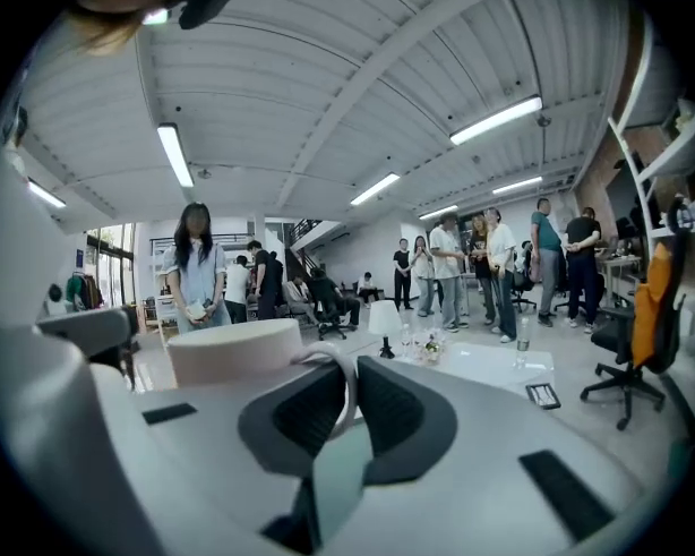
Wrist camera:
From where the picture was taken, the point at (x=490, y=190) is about three hundred thirty centimetres away.
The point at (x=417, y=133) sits one hundred ninety-six centimetres from the camera.
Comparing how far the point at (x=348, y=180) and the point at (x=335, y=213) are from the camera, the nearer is the point at (x=348, y=180).
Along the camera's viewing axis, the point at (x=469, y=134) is one hundred forty-three centimetres out.
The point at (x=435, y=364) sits eighty-seven centimetres from the camera.
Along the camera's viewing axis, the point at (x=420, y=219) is five hundred forty-nine centimetres out.
